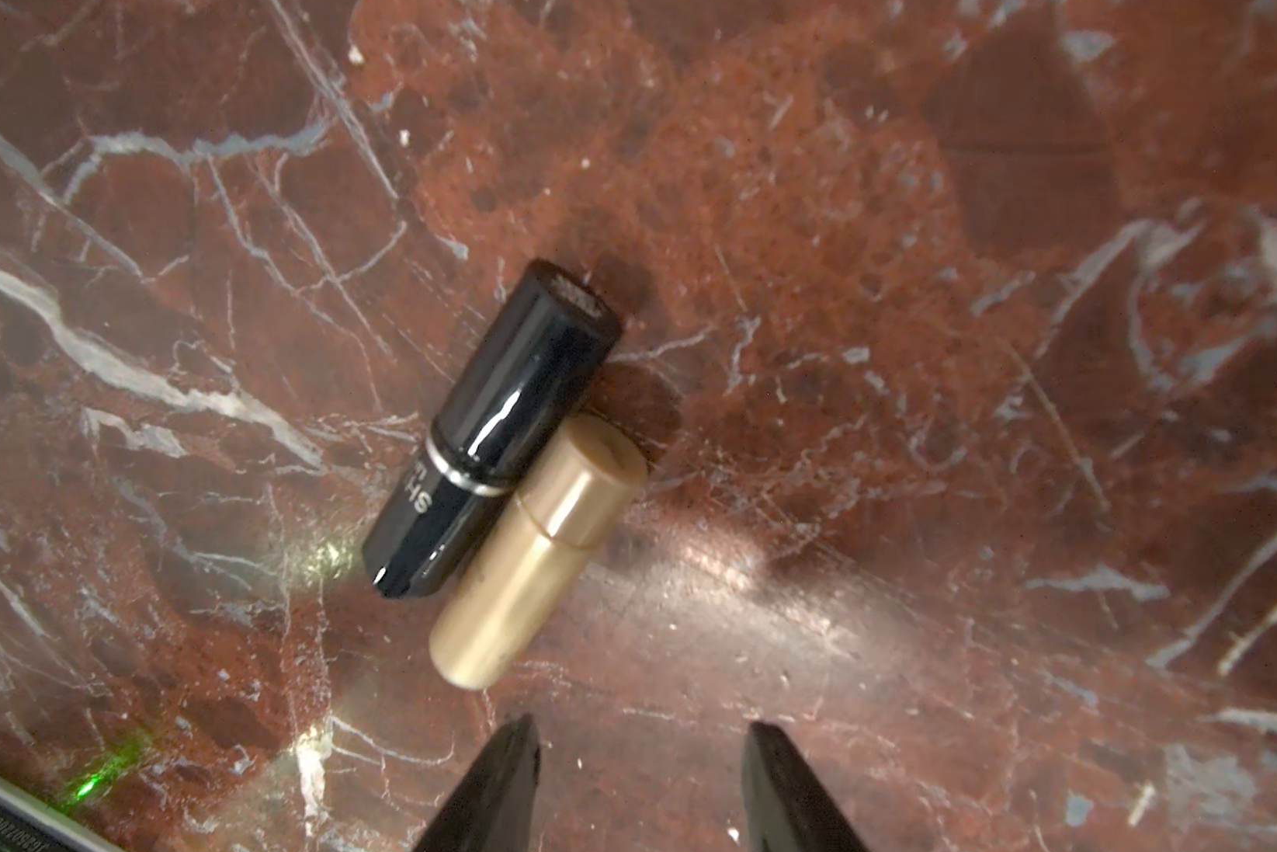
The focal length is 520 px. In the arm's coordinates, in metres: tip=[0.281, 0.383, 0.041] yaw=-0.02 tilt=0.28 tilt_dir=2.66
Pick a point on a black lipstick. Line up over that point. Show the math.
Black lipstick: at (552, 335)
Going straight down, the gripper lands at: (671, 632)
Error right in the picture ≈ -0.018 m
Error up in the picture ≈ 0.067 m
Picture right, in the arm's axes = (cos(yaw), sin(yaw)) = (cos(-0.02), sin(-0.02)) = (1.000, -0.020)
Picture up, in the arm's axes = (-sin(yaw), cos(yaw)) = (0.020, 1.000)
Move = error right * picture right + error up * picture up = -0.018 * (1.000, -0.020) + 0.067 * (0.020, 1.000) = (-0.017, 0.067) m
Goal = tip + move = (0.281, 0.383) + (-0.017, 0.067) = (0.264, 0.450) m
Distance to move = sqrt((-0.017)^2 + 0.067^2) = 0.069 m
Lined up already (within 0.02 m)? 0.069 >= 0.02, so no
